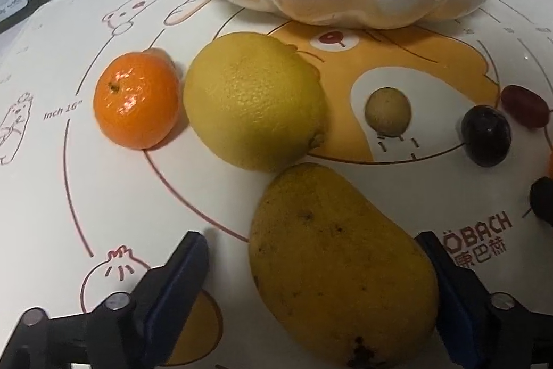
After exchanging the positions of the yellow mango and the red grape at (525, 106), would the camera see the red grape at (525, 106) as the nearer of the two? Answer in JSON.
=> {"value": "yes"}
Which way would a fan aimed from the red grape at (525, 106) at the tangerine at (135, 100) push the air, left or right as seen by the camera? Answer in JSON.
=> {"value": "left"}
From the camera's view, the space between the dark plum and the small brown fruit at (388, 112) lies on which side of the small brown fruit at (388, 112), right or left? Answer in JSON.
=> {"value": "right"}
Suppose the tangerine at (135, 100) and the yellow mango traded spots. Would the tangerine at (135, 100) then be nearer the camera than the yellow mango? Answer in JSON.
=> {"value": "yes"}
Between the tangerine at (135, 100) and the dark plum, which would min() with key set to pixel x return, the tangerine at (135, 100) or the dark plum? Answer in JSON.
=> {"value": "the tangerine"}
Which is less likely to get stuck when fed through a small hole, the yellow mango or the small brown fruit at (388, 112)? Answer in JSON.
=> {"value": "the small brown fruit"}
